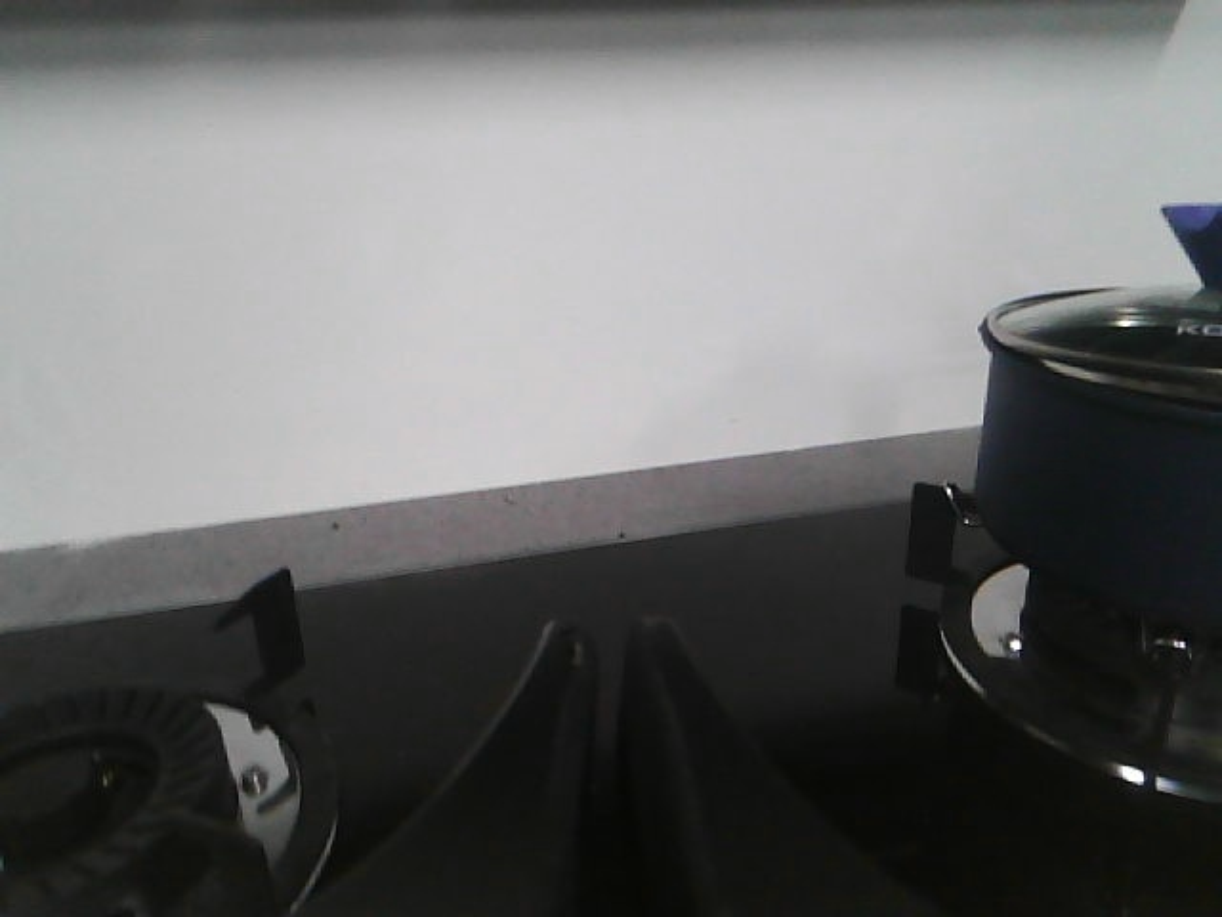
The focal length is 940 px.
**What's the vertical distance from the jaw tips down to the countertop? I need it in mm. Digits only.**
199

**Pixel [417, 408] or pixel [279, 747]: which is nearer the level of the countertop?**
pixel [279, 747]

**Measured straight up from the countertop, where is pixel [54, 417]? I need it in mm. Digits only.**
70

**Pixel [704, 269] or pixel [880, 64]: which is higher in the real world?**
pixel [880, 64]

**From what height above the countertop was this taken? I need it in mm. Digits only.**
277

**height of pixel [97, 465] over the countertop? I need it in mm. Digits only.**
40

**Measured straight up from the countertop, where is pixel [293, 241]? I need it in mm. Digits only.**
156

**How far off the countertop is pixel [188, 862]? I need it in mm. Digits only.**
34

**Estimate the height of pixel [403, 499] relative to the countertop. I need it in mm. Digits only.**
0

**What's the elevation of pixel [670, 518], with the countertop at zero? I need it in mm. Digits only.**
0

